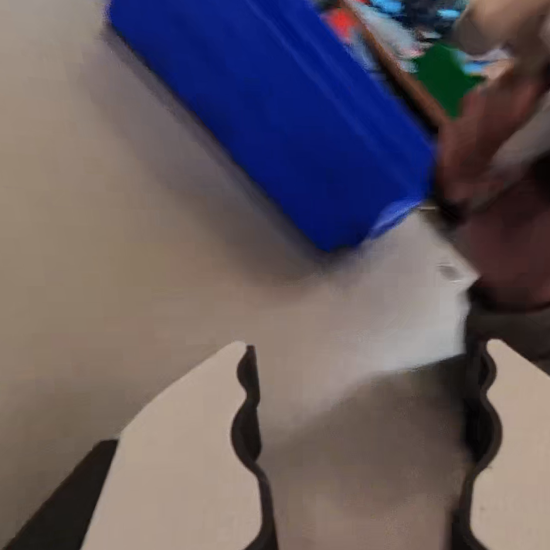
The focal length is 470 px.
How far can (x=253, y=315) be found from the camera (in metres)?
0.326

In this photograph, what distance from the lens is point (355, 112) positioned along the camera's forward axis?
58.7 cm

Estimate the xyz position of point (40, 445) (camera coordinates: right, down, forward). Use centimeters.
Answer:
(-8.8, 6.8, 19.5)

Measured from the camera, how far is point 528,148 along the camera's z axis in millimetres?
197

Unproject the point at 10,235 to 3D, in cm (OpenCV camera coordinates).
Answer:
(-12.0, -1.3, 26.4)

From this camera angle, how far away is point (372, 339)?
0.396m

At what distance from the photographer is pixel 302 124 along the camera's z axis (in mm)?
412

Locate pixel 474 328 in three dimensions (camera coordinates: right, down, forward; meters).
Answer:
(0.153, 0.040, 0.339)

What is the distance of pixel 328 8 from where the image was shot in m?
2.460

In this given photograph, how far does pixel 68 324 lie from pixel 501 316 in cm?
25.9

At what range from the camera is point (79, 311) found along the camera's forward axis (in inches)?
9.91

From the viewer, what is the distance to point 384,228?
484mm

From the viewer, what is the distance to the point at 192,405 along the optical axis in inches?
3.97
